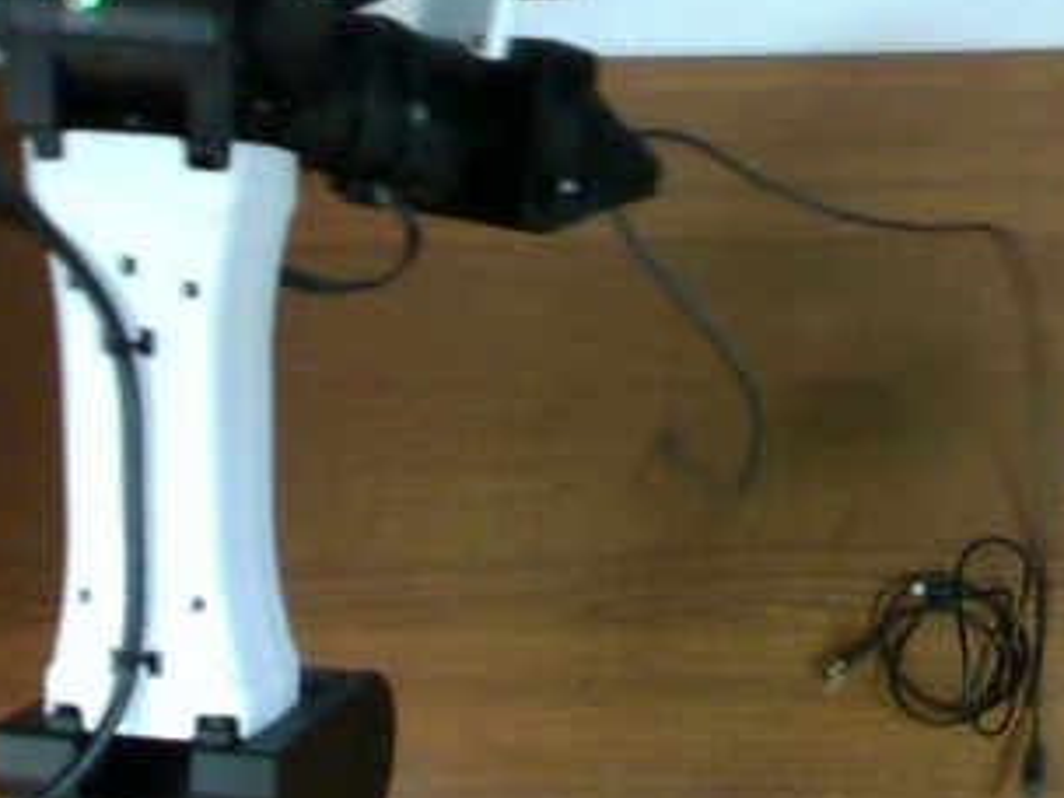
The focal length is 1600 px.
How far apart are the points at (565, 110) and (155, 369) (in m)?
0.188
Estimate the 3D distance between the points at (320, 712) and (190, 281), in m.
0.146
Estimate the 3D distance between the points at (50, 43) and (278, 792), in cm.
22.4
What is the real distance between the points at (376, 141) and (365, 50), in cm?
3.0
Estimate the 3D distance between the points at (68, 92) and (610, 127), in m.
0.236
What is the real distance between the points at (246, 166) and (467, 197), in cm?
14.5
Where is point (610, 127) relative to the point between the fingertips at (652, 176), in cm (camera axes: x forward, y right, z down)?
-3.3, -1.4, -1.2
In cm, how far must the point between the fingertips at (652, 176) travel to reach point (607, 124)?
4.1
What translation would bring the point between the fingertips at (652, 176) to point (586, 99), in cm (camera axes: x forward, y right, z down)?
-8.9, -1.8, -0.7
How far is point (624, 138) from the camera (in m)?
0.646
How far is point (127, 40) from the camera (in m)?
0.443
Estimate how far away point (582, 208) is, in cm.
63.1
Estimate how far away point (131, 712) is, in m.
0.482
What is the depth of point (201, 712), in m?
0.480
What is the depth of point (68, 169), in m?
0.451
